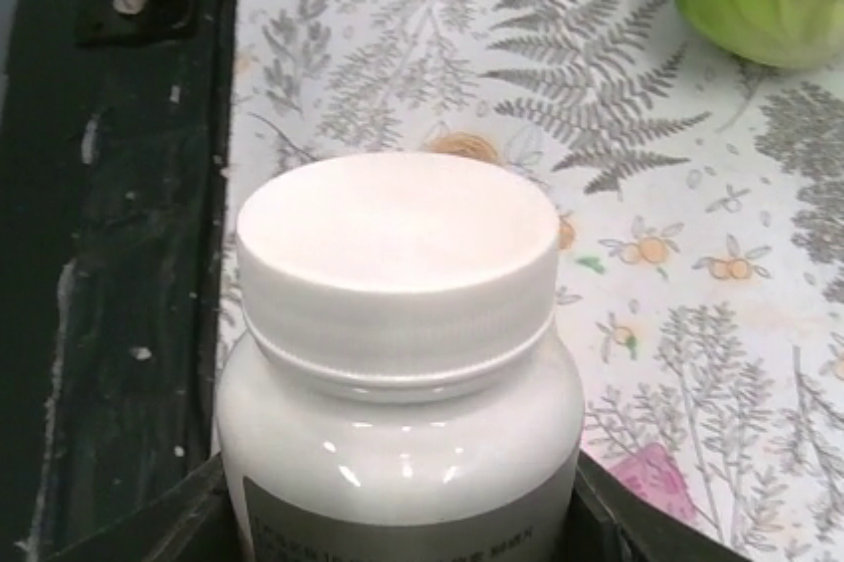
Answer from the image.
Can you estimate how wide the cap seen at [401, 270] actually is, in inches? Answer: Probably around 1.4 in.
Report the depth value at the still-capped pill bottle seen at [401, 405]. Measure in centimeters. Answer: Close to 8.9 cm.
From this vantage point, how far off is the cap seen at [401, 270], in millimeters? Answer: Roughly 81 mm from the viewpoint.
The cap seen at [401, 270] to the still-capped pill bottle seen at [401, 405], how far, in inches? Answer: It's about 0.6 in.
